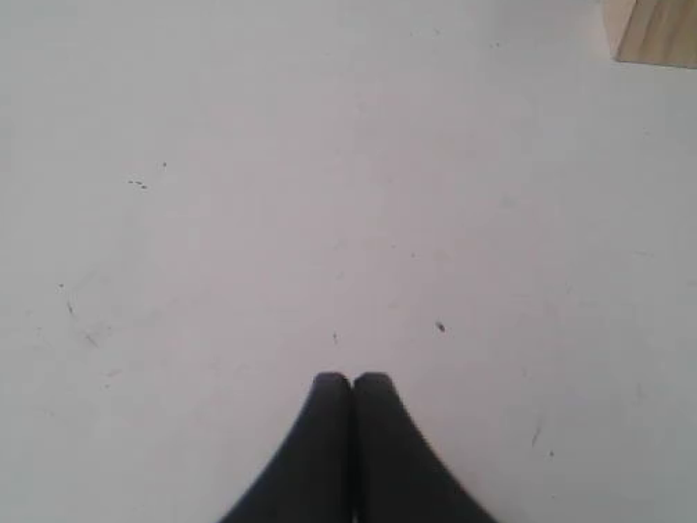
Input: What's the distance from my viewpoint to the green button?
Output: I'd need a view that shows the green button, and this one doesn't.
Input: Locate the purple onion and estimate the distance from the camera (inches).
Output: I can't spot any purple onion.
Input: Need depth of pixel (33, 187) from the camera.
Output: ~13.0 inches
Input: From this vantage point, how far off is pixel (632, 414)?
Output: ~10.3 inches
